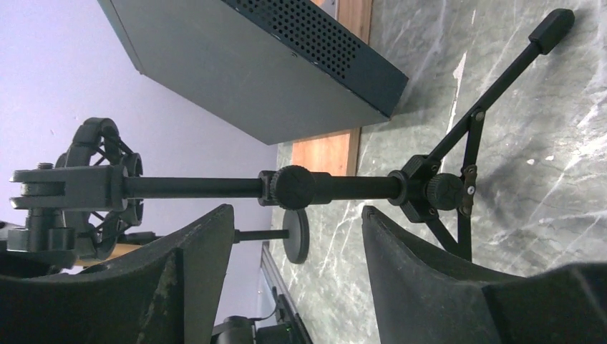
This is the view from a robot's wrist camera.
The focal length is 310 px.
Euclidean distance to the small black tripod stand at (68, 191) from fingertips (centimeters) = 10.2
